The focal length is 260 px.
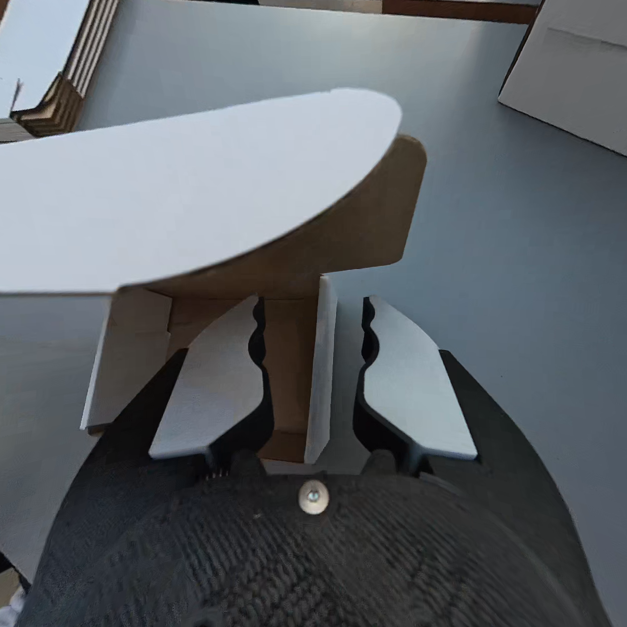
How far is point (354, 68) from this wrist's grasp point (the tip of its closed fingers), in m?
0.244

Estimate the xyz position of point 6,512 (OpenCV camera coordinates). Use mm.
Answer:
(-269, 174, 231)

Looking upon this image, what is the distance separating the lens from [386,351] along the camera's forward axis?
0.297 feet

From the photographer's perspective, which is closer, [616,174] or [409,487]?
[409,487]

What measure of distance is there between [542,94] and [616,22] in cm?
4.8

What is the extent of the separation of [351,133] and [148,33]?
45.6cm

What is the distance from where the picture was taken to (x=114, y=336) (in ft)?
0.600

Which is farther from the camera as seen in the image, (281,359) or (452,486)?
(281,359)

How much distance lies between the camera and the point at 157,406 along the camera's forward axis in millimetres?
72

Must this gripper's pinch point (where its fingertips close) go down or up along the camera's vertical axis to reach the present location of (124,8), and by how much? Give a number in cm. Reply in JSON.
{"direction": "up", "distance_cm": 37.9}

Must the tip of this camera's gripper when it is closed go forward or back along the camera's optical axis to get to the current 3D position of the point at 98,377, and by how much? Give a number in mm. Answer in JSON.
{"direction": "forward", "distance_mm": 29}

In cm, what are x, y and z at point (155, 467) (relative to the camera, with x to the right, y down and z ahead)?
(-3.5, 3.4, 5.8)

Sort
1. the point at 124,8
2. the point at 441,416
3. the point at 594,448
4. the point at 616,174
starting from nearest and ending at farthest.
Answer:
the point at 441,416
the point at 594,448
the point at 616,174
the point at 124,8

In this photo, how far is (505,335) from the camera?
0.178 m

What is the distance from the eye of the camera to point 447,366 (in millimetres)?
84

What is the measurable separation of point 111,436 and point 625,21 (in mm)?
284

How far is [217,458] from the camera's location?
6.4cm

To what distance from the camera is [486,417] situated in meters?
0.069

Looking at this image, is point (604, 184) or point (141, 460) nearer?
point (141, 460)

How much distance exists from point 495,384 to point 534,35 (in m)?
0.219

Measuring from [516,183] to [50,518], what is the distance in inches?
18.07

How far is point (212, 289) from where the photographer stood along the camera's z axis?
0.196 m

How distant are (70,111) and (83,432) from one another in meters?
0.354

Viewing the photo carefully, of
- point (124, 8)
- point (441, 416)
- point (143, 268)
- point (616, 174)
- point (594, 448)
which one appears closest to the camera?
point (143, 268)

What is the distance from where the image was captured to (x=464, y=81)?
21.9 cm

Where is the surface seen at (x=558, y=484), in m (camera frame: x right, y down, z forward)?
(0.146, 0.102, 0.157)

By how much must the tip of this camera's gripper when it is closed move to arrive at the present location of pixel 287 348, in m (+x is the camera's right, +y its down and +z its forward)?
(-0.021, 0.035, 0.062)
